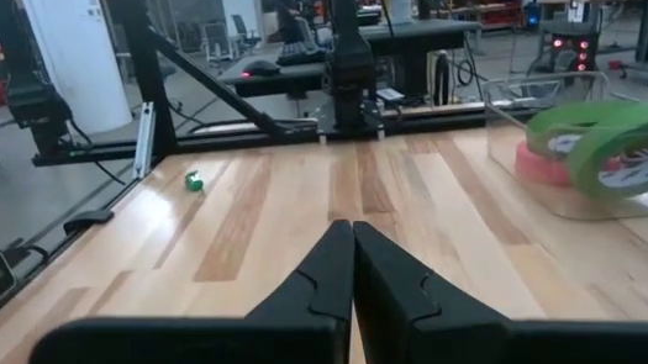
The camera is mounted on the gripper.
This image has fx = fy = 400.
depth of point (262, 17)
about 4644 mm
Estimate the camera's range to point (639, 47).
about 4405 mm
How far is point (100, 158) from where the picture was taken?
about 789 mm
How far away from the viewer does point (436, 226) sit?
about 450 mm
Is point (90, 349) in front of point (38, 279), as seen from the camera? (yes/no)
yes
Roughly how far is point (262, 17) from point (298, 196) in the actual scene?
about 4585 mm
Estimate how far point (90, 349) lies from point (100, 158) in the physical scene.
about 869 mm
